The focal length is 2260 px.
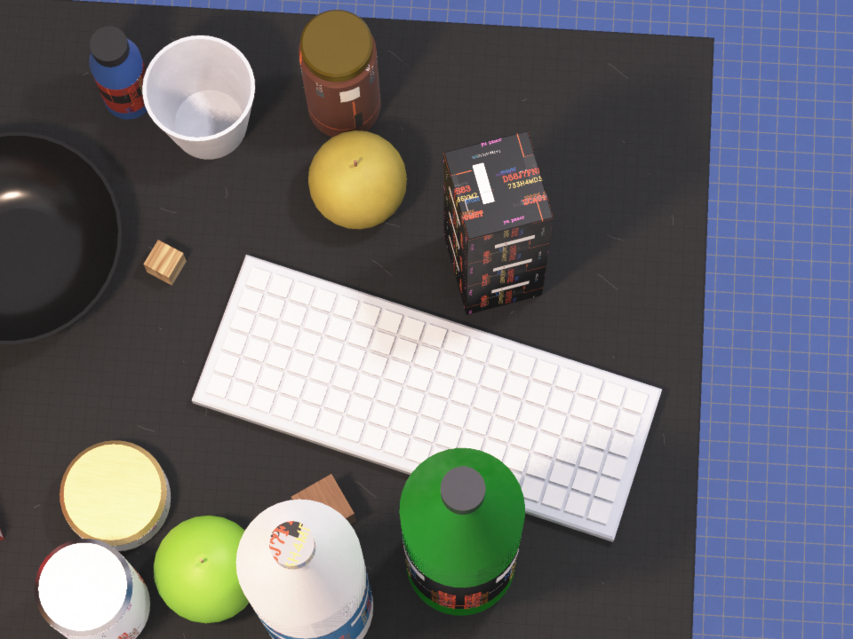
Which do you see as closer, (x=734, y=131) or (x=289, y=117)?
(x=289, y=117)

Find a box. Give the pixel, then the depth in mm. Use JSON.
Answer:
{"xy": [496, 222], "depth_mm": 1652}

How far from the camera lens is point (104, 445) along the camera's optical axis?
1.793 meters

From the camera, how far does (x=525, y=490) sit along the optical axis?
1.799 metres

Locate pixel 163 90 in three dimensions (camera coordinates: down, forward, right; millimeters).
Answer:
(-189, 1860, -217)

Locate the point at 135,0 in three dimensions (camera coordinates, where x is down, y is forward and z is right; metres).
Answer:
(-0.417, 2.944, -0.380)

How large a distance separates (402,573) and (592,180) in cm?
36.6

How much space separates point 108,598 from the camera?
1686 mm

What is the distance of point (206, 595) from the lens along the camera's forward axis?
5.662 feet

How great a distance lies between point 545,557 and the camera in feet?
5.911

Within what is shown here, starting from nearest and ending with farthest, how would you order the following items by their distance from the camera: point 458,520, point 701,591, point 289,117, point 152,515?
point 458,520 < point 152,515 < point 289,117 < point 701,591

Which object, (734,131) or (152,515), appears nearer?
(152,515)

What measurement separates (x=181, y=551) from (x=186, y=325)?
0.213 metres

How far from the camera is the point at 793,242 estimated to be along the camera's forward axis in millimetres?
2850

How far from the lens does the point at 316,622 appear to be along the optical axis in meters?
1.561

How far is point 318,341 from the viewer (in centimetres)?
183.2

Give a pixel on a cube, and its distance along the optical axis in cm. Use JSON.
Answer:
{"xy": [164, 262], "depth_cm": 184.3}

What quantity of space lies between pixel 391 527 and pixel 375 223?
24.7 centimetres

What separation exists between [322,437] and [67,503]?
20.8 centimetres
